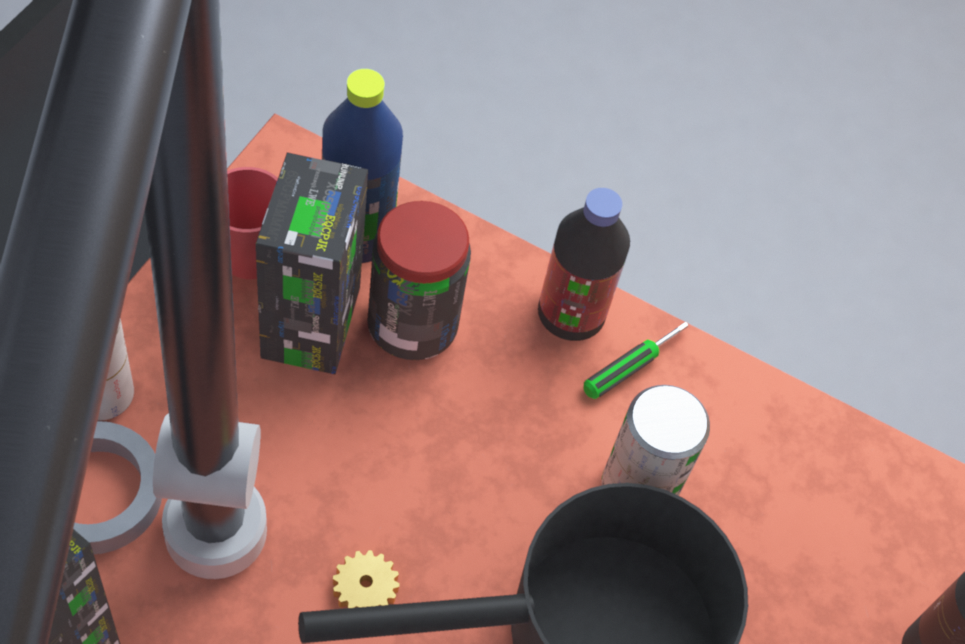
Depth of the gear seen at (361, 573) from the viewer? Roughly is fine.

115 centimetres

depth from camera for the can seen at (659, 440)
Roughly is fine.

111 centimetres

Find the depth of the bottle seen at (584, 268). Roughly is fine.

120 centimetres

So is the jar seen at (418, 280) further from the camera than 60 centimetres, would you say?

yes

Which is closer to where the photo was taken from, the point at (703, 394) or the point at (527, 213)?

the point at (703, 394)

